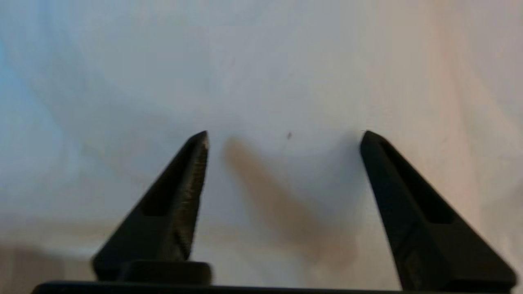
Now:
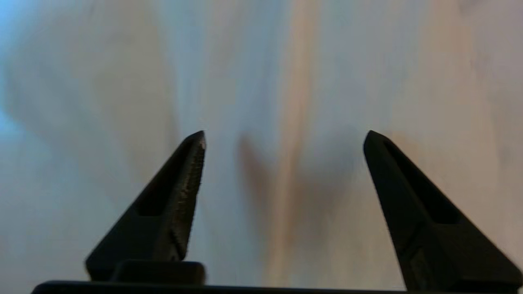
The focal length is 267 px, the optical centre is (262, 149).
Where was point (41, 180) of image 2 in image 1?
out of view
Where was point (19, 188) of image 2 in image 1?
out of view
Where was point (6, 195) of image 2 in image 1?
out of view
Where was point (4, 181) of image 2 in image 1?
out of view
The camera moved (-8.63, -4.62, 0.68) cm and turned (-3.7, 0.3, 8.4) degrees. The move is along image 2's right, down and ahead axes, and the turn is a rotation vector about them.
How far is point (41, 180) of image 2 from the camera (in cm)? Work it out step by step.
In image 1: out of view, so can't triangulate
Depth ≈ 21.4 cm
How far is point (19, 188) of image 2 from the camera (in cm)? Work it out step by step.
In image 1: out of view, so can't triangulate
Depth ≈ 21.2 cm
